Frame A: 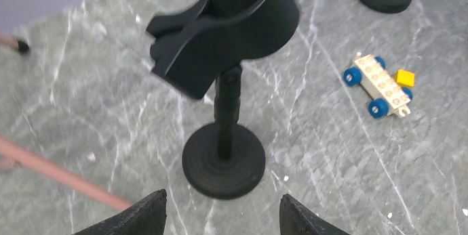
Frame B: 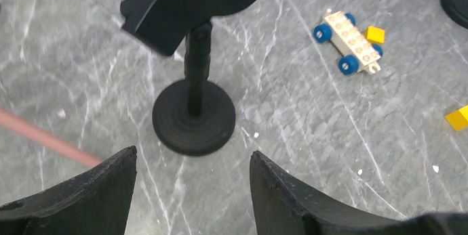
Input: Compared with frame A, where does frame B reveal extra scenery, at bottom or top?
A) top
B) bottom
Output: B
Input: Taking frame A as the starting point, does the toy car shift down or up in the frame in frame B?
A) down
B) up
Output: B
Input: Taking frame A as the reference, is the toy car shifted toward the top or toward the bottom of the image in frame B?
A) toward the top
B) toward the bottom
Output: A
